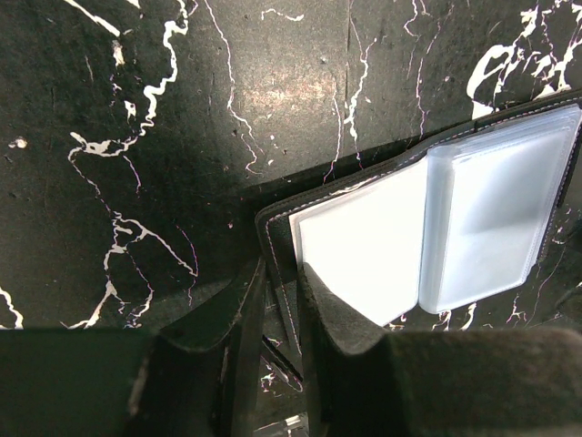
(1) Which is farther away in this picture, the spot at pixel 378,15 or the spot at pixel 95,24?
Solution: the spot at pixel 378,15
(2) Which is farther away in this picture, the spot at pixel 219,118 or the spot at pixel 138,19?
Solution: the spot at pixel 219,118
(3) How far is the spot at pixel 22,192 from where the picture was taken?
Solution: 10.7 centimetres
(4) Tell me the distance from the viewpoint to the spot at pixel 101,91.
Solution: 10.0 centimetres
